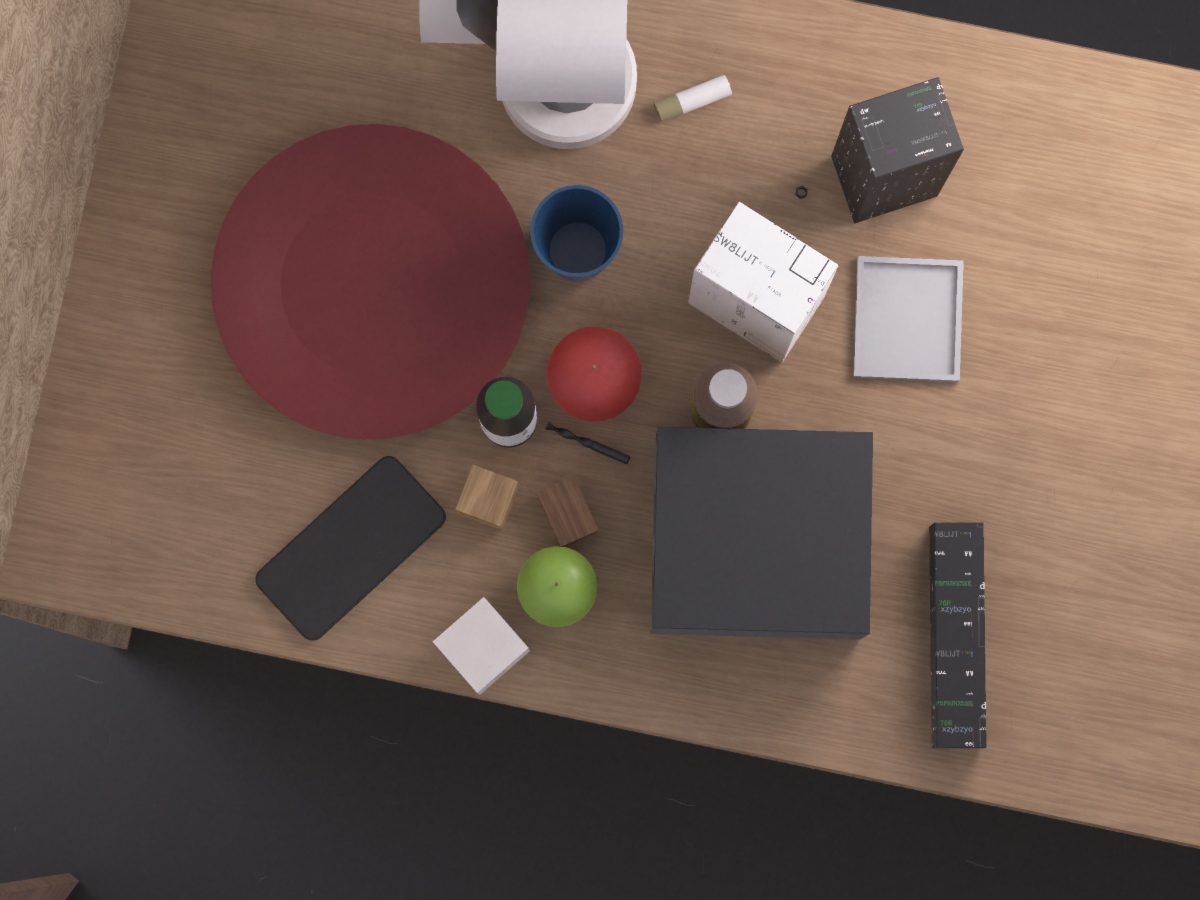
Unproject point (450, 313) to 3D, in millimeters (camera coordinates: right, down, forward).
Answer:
(-127, -116, 2650)

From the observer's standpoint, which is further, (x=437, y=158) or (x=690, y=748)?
(x=690, y=748)

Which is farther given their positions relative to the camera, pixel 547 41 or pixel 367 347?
pixel 367 347

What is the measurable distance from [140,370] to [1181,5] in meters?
1.372

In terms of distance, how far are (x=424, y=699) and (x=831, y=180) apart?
944mm

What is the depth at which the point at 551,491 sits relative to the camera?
8.573ft

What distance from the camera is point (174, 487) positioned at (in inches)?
103.87

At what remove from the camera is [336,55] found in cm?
267.8

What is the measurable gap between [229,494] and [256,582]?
0.079m

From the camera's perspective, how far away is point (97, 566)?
8.632 ft

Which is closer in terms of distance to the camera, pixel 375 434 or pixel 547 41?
pixel 547 41

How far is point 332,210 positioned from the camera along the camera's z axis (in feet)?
8.726

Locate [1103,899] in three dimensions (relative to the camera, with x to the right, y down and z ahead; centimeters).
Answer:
(53.8, 48.0, 334.6)

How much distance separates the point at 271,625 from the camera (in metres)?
2.626

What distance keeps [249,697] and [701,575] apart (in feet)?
3.174

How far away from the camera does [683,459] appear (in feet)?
8.347

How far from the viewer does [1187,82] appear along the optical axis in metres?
2.675
